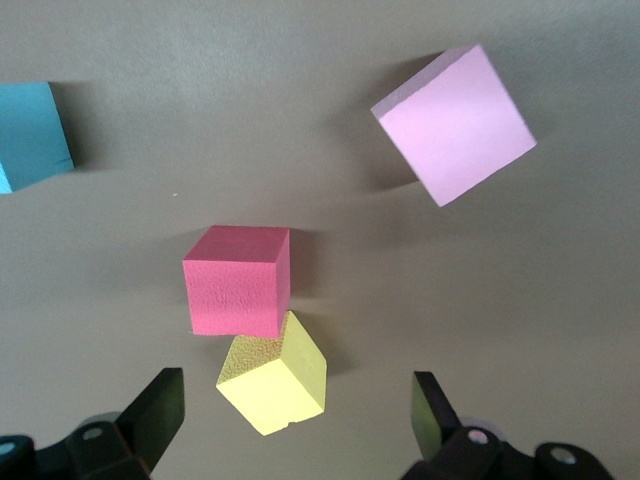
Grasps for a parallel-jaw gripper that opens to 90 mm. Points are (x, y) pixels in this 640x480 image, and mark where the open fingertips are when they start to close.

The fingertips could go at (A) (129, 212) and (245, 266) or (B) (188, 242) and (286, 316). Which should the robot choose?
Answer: B

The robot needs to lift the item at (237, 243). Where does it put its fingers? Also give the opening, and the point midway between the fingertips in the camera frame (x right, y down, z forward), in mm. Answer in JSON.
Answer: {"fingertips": [[198, 232], [281, 319]], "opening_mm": 90, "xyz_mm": [-59, 25, 283]}

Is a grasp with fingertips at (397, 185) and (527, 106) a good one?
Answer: Yes

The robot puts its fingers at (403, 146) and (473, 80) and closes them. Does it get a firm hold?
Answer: No

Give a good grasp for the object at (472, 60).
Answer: [[387, 165], [506, 78]]

